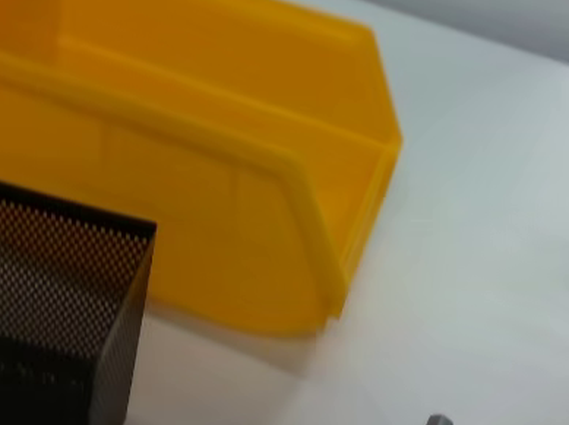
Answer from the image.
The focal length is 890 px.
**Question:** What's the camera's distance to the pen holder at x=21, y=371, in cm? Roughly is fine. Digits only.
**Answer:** 28

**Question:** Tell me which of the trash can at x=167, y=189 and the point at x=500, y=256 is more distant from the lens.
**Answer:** point at x=500, y=256

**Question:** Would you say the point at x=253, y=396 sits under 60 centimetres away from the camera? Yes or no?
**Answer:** Yes.

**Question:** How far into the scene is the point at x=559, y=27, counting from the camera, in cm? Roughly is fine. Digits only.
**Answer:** 82

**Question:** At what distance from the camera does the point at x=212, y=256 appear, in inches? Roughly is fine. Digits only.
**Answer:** 17

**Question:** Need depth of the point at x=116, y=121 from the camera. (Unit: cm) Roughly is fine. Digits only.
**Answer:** 39

